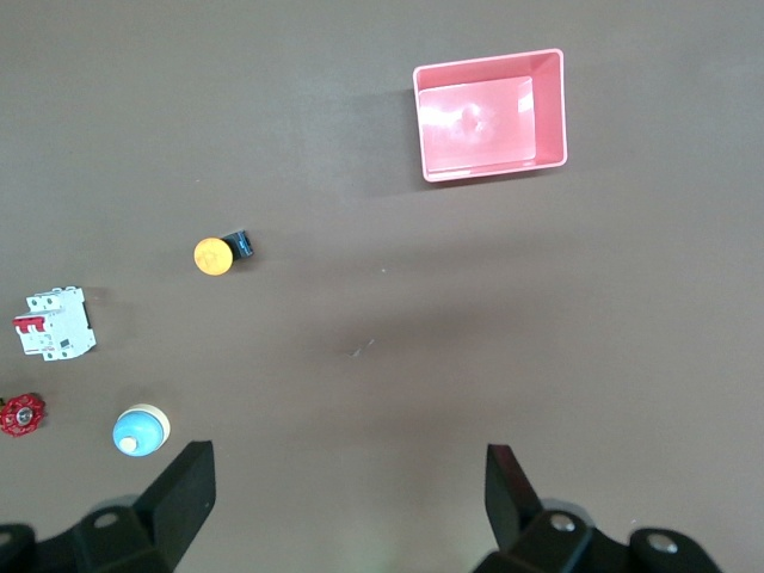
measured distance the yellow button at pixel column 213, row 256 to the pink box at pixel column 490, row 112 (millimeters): 336
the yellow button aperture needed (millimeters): 37
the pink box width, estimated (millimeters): 151
